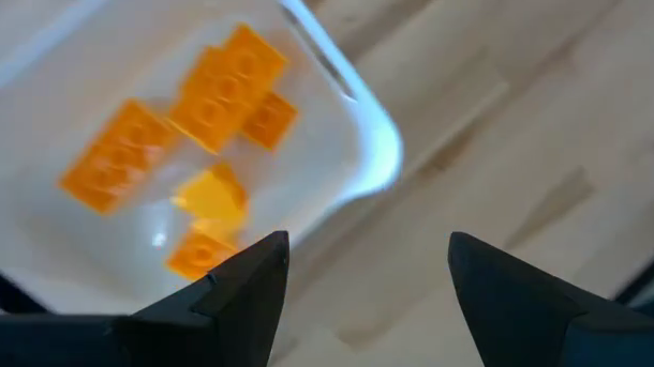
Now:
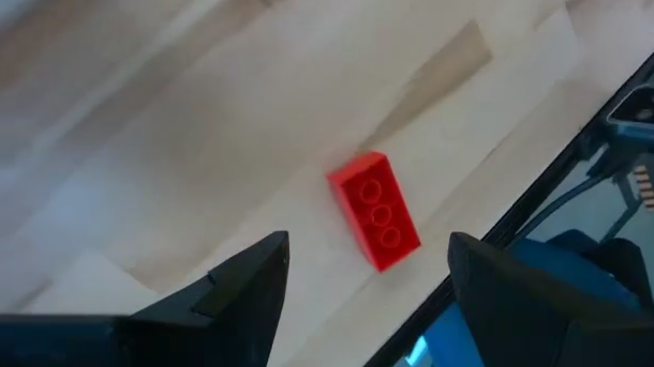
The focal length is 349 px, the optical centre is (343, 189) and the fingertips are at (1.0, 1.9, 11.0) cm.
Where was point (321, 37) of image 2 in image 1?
[473, 187]
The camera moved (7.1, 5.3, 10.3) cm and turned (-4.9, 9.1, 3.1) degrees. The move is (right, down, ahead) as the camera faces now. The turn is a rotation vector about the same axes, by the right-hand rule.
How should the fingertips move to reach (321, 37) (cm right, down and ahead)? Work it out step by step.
In image 1: (473, 187)
Lens distortion: small
Without the rotation = (473, 187) rotated by (4.9, -9.1, -3.1) degrees = (412, 152)
Shift in y = 152 − 37 = 115 px
Pixels from centre = 152 − 189 = -37 px
Depth = (focal length × move down − pixels from centre × move ahead) ÷ shift = (349 × 5.3 − (-37) × 10.3) ÷ 115 = (1849.7 − (-381.1)) ÷ 115 = 2230.8 ÷ 115 = 19.4 cm
Right of the camera = (x − centre x) × depth ÷ focal length = (321 − 343) × 19.4 ÷ 349 = -1.2 cm
Down from the camera = (y − centre y) × depth ÷ focal length = (37 − 189) × 19.4 ÷ 349 = -8.4 cm
Offset = (right, down, depth) − fingertips = (-1.2, -8.4, 19.4) − (1.0, 1.9, 11.0) = (-2.2, -10.3, 8.4) cm
Between the fingers? no
